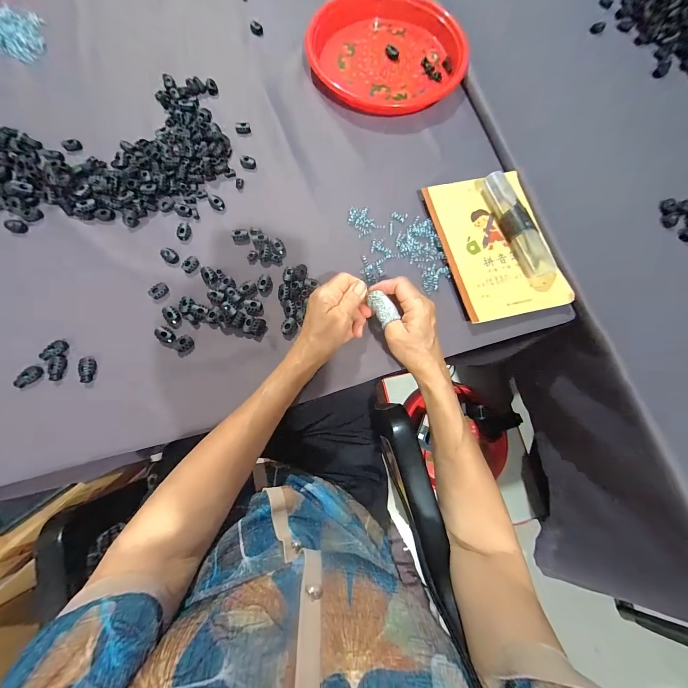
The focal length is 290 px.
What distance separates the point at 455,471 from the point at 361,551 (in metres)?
0.129

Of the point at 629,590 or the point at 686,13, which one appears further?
the point at 686,13

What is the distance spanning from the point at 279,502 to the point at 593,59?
0.967 meters

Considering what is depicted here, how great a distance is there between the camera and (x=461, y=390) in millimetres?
708

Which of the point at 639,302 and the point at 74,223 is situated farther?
the point at 639,302

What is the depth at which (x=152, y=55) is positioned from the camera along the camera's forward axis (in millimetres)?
483

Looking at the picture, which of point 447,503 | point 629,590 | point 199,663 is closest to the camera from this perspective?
point 199,663

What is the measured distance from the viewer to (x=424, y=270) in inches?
15.63

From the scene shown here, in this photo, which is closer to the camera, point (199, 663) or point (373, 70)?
point (199, 663)

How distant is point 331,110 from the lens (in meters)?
0.458

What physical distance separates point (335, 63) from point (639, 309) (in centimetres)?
65.6

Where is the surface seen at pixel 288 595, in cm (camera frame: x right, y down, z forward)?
(-4.0, 17.8, 20.7)

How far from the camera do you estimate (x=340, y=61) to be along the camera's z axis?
0.487 meters

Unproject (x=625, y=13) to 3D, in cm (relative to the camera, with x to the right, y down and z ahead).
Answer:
(51.3, -60.2, 53.1)

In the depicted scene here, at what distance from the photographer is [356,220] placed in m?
0.410

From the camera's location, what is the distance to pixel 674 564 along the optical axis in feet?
1.141

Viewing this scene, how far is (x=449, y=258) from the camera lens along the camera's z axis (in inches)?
15.37

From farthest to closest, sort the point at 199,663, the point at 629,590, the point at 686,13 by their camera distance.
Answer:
the point at 686,13 → the point at 629,590 → the point at 199,663

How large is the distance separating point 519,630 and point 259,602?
22.3cm

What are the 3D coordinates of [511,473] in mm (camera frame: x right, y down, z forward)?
(417, 322, 723)

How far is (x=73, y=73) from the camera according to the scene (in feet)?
1.538

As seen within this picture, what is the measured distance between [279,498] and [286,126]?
0.514 metres

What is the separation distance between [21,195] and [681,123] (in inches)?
39.52
